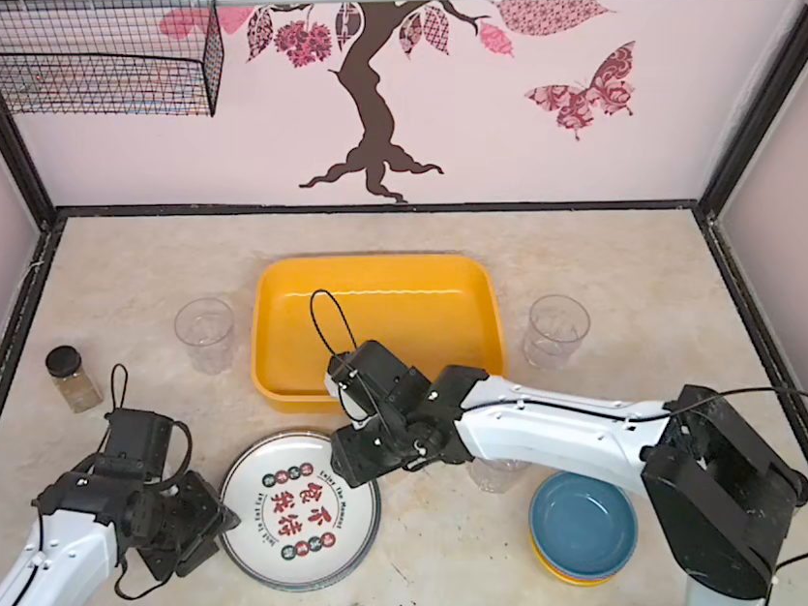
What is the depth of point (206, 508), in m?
0.754
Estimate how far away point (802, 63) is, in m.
1.019
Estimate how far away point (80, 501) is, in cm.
59.5
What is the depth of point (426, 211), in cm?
124.7
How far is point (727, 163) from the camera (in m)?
1.185
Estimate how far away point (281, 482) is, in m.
0.903
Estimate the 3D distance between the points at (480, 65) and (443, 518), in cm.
66.0
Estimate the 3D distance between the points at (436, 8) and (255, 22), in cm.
26.2
